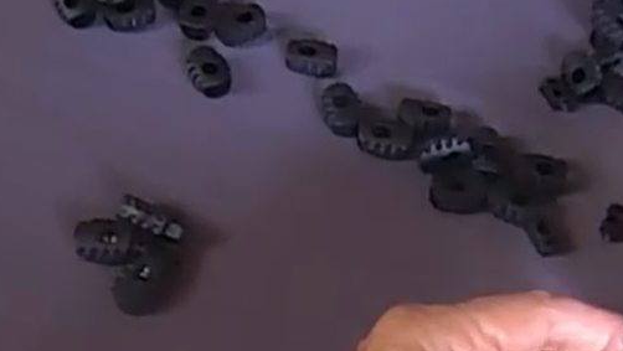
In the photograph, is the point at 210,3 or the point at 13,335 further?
the point at 210,3

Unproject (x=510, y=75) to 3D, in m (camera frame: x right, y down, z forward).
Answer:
(0.088, -0.045, 0.423)

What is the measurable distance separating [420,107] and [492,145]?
1.32 inches

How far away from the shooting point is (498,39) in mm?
438

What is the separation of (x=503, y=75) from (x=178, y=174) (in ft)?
0.49

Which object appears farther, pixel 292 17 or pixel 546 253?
pixel 292 17

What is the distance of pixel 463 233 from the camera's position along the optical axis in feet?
1.24

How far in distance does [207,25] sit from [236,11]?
0.01 meters

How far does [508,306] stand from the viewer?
0.941ft

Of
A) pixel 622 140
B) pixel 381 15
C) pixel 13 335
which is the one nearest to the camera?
pixel 13 335

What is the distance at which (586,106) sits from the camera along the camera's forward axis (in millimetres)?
410

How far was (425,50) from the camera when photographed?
0.43 metres

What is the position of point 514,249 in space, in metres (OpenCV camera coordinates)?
(0.079, 0.029, 0.371)

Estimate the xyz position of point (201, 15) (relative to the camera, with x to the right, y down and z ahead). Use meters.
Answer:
(-0.048, -0.070, 0.423)

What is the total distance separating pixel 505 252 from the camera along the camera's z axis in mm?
372

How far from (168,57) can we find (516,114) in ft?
0.50

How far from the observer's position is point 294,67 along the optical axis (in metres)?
0.41

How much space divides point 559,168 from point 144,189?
0.17 meters

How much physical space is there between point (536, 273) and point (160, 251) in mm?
144

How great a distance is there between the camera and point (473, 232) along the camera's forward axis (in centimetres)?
37.6

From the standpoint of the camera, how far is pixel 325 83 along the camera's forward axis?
0.41m

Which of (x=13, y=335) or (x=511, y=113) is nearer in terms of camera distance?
(x=13, y=335)

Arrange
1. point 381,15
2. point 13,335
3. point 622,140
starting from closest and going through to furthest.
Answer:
point 13,335 → point 622,140 → point 381,15
